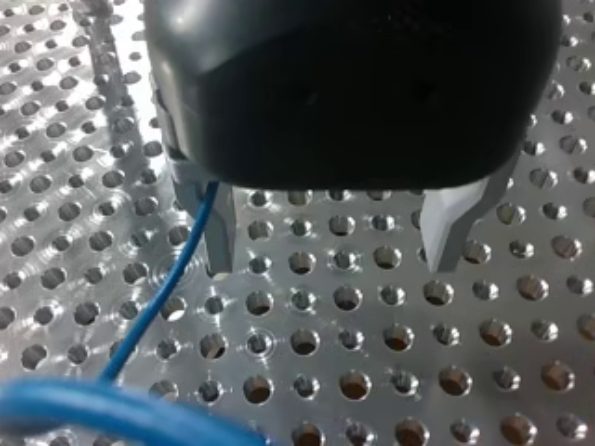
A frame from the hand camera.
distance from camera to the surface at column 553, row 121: 21 cm
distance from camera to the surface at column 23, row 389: 17 cm
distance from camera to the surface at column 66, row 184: 22 cm
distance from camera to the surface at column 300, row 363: 17 cm
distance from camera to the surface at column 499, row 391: 16 cm
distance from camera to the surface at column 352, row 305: 19 cm
